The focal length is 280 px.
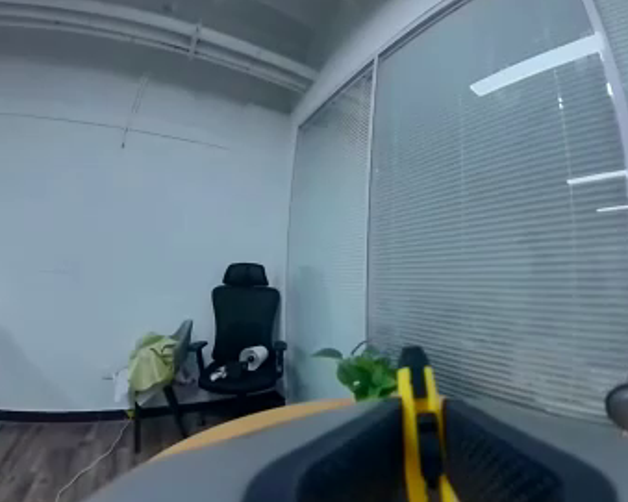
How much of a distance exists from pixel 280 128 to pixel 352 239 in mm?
1651

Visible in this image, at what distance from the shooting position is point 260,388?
5.863 feet

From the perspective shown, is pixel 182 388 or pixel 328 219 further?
pixel 182 388

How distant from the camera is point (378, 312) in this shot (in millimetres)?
1226

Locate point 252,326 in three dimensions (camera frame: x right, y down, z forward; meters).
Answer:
(-0.477, 0.567, 2.171)

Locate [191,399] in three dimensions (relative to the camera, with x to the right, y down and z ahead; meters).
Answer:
(-1.003, 1.109, 2.086)

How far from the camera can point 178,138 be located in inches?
87.97

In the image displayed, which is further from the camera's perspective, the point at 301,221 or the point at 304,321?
the point at 301,221

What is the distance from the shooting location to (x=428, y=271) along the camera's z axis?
0.981 m

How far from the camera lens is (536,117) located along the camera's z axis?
2.028 ft

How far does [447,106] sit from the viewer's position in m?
0.954

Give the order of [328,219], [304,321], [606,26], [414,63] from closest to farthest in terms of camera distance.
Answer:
[606,26] < [414,63] < [328,219] < [304,321]

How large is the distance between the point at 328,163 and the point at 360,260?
76.3cm

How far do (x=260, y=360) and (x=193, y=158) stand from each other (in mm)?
1627

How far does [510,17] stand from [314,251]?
1629 mm

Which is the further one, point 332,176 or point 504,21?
point 332,176

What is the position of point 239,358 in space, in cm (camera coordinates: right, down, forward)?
(-55.3, 74.9, 200.1)

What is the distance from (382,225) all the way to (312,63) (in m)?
1.984

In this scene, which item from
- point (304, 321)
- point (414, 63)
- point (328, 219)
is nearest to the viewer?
point (414, 63)

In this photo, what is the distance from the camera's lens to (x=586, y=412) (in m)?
0.421

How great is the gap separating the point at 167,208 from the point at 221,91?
3.623 feet

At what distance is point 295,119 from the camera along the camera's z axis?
98.57 inches

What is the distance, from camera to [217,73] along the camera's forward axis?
2.386 metres
